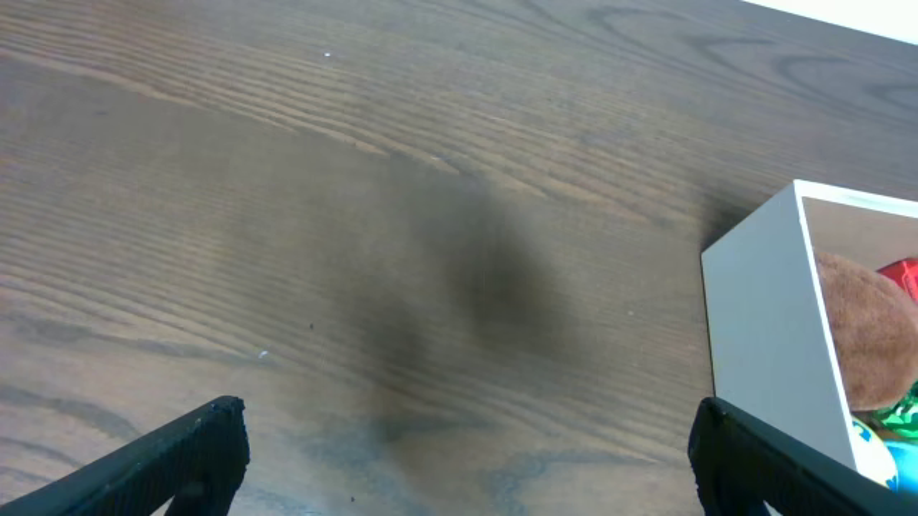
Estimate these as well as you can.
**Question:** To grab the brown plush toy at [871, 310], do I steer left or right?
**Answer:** right

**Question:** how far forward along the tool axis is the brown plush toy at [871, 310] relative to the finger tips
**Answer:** 6.2 inches

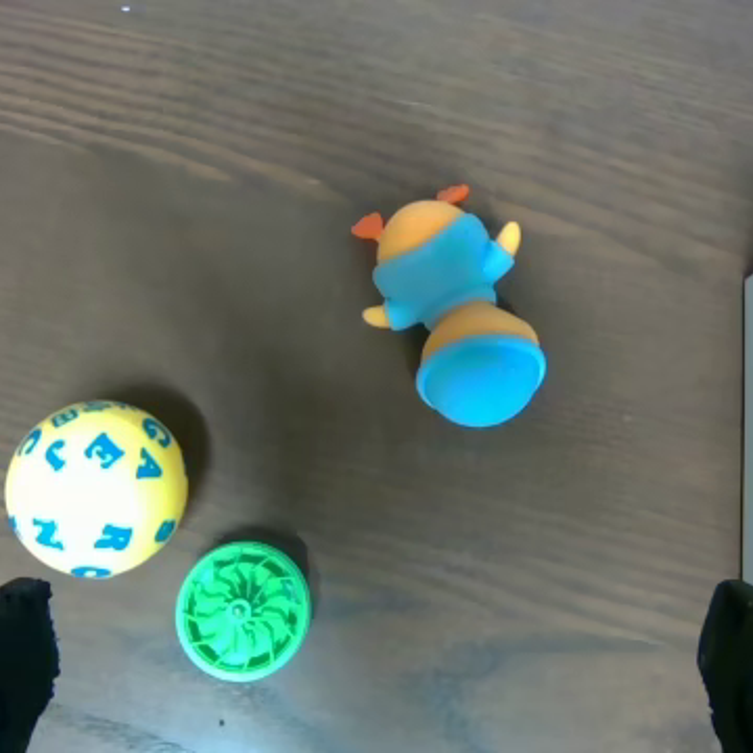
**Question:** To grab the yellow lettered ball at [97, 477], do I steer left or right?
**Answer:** left

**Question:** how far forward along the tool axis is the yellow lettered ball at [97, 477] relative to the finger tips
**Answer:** 4.9 inches

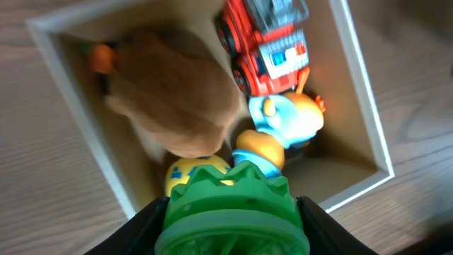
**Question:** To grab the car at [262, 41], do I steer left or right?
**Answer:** right

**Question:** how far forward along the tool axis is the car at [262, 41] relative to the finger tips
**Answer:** 4.9 inches

